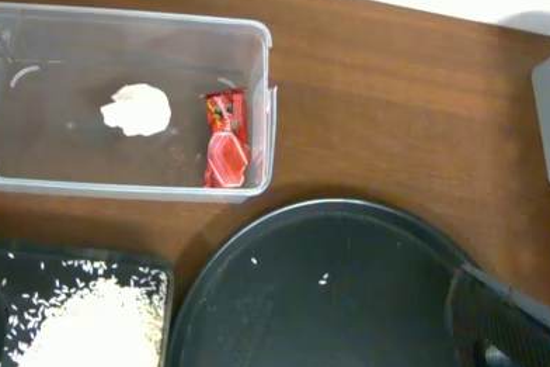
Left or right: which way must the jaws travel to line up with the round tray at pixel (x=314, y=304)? Right.
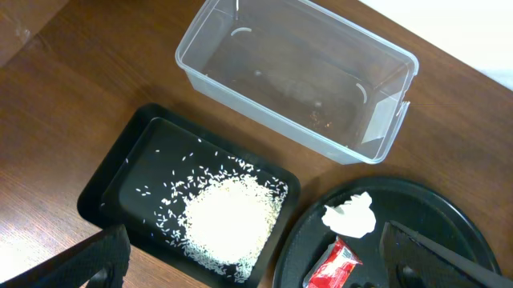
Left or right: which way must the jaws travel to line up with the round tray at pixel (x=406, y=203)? Right.
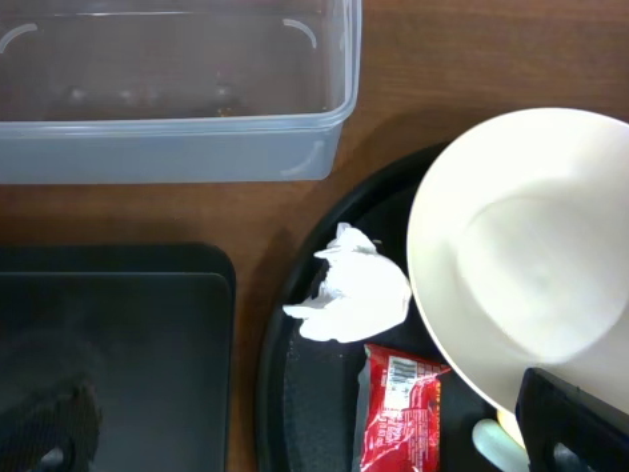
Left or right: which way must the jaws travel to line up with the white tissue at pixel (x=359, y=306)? Right.
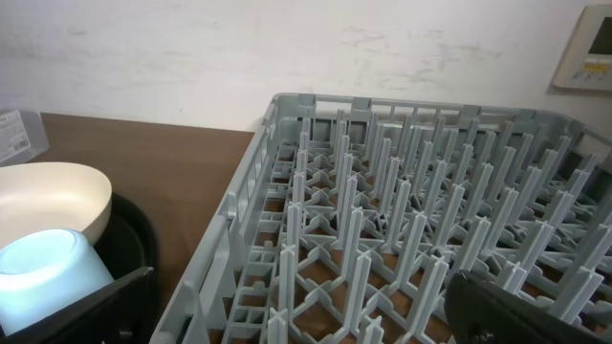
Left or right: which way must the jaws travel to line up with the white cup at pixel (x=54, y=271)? Left.
